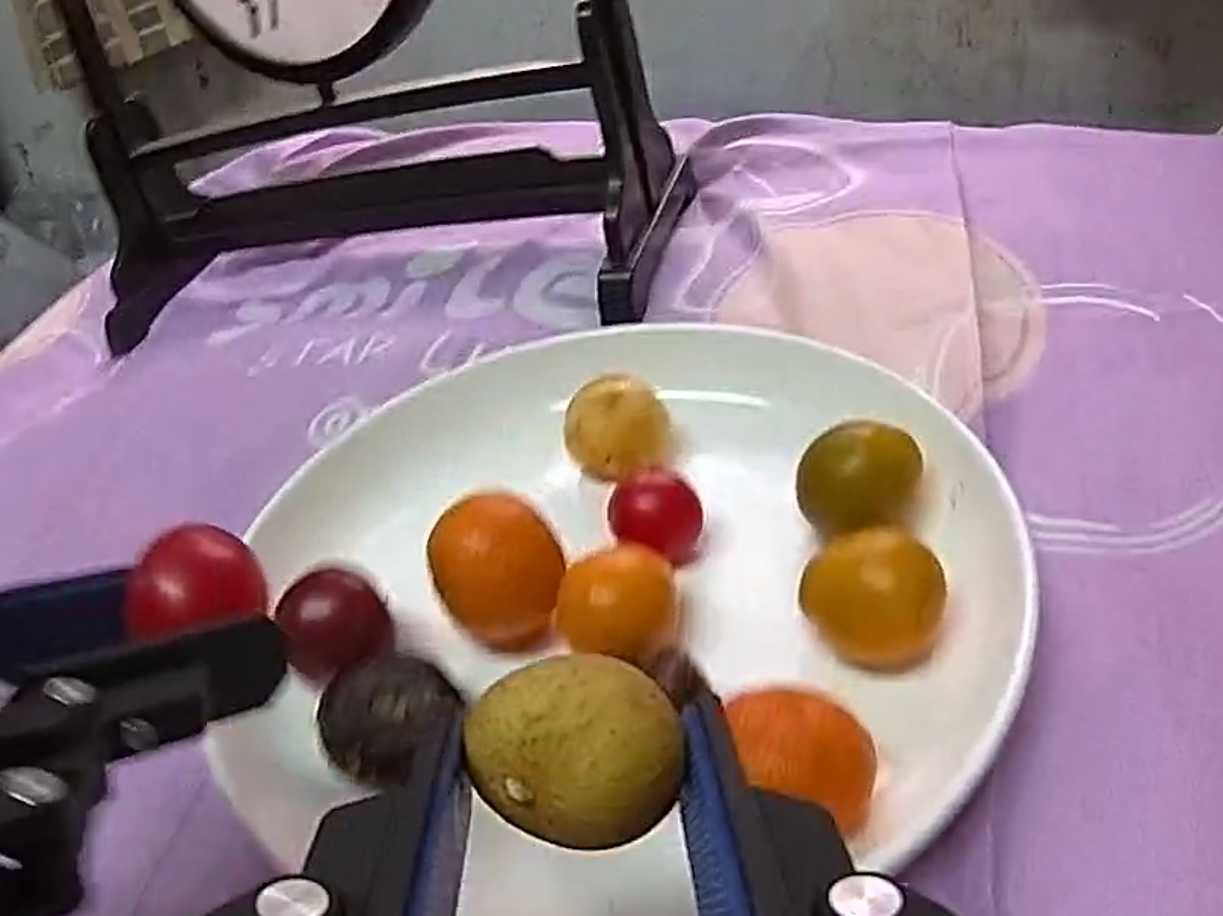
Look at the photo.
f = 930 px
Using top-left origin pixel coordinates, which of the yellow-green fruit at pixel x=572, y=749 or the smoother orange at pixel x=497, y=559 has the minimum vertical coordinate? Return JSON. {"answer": "the smoother orange"}
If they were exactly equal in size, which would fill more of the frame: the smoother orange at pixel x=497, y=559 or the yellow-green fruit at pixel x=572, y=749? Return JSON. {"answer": "the yellow-green fruit"}
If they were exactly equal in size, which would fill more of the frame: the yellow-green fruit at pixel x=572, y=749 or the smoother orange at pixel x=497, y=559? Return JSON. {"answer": "the yellow-green fruit"}
